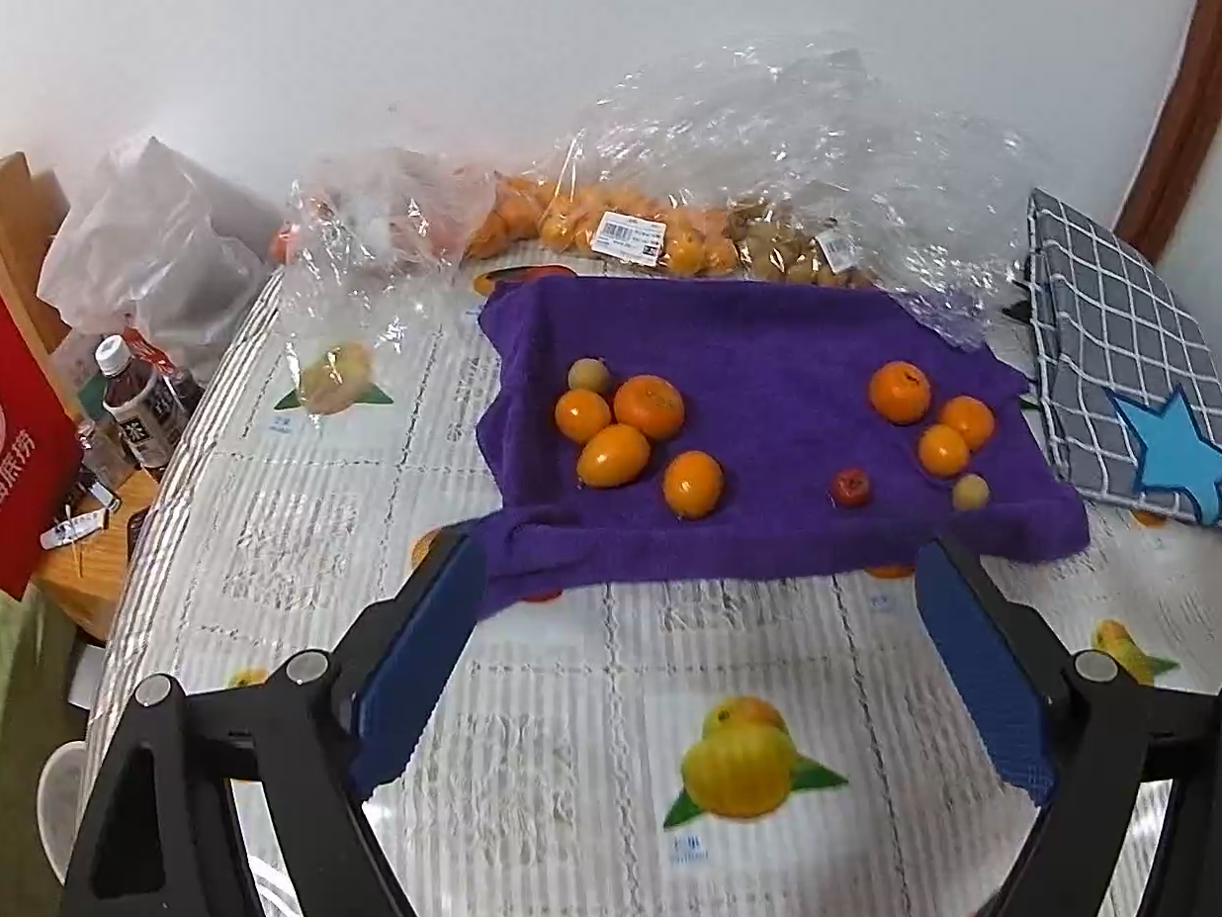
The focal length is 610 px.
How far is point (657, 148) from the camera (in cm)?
50.1
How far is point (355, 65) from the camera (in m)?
0.451
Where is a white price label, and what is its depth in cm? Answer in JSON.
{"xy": [625, 236], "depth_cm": 49.2}
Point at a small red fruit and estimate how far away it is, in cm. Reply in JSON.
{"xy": [850, 487], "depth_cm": 34.4}
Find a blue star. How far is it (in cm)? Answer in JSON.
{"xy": [1180, 460], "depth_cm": 39.0}
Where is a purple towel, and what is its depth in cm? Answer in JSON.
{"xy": [773, 366], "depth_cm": 43.1}
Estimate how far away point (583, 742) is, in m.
0.237
